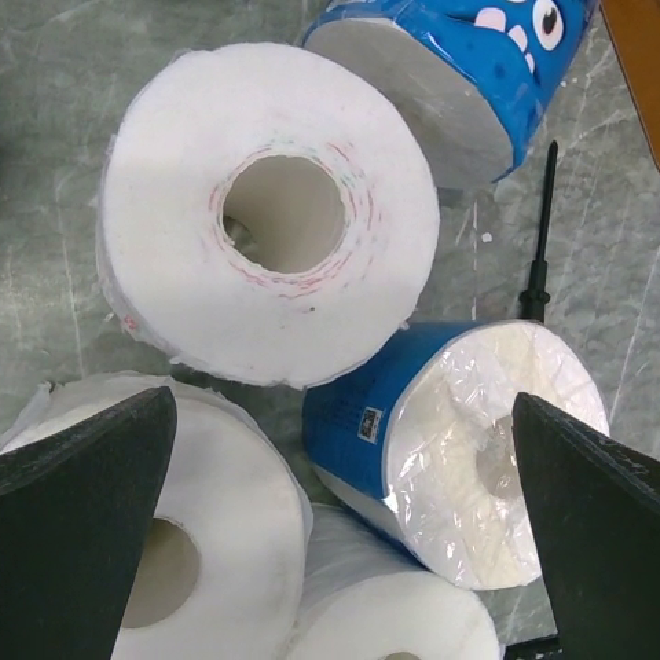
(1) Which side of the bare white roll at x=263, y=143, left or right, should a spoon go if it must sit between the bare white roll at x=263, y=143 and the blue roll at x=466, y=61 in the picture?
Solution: Right
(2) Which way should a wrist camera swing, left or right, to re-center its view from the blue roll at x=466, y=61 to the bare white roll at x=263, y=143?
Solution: Left
